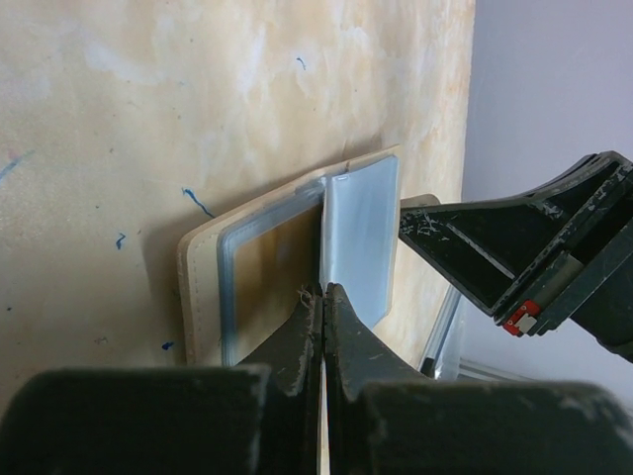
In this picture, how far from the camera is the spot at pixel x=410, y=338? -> 402 millimetres
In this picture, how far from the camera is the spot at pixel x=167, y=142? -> 106 millimetres
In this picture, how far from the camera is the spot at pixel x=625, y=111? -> 435 millimetres
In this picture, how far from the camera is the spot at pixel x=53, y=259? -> 86 millimetres
